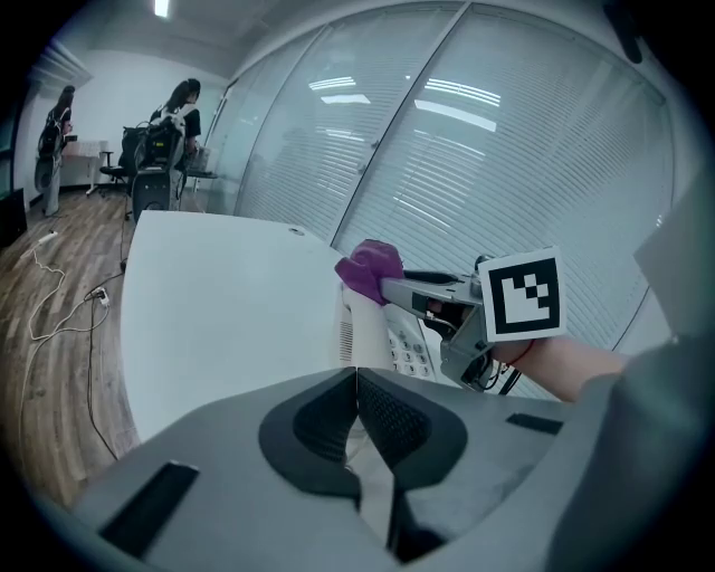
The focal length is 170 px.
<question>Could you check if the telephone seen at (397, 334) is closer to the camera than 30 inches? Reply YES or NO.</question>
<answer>YES</answer>
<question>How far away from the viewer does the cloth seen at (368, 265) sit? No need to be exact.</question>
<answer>I'd say 22 centimetres.</answer>
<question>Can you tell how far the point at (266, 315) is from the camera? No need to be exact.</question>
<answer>Somewhere near 25 centimetres.</answer>
